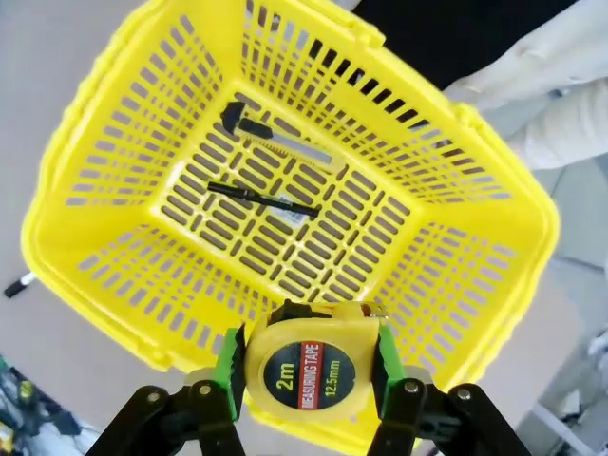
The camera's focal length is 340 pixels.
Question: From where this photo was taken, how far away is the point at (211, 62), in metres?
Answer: Approx. 0.289 metres

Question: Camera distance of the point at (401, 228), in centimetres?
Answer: Approx. 40.6 centimetres

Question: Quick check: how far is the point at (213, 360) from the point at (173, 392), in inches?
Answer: Approx. 9.7 inches

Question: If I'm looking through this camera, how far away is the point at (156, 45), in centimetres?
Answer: Approx. 19.9 centimetres

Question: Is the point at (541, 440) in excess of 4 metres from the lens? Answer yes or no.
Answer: No

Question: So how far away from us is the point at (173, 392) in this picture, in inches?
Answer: Approx. 16.2 inches

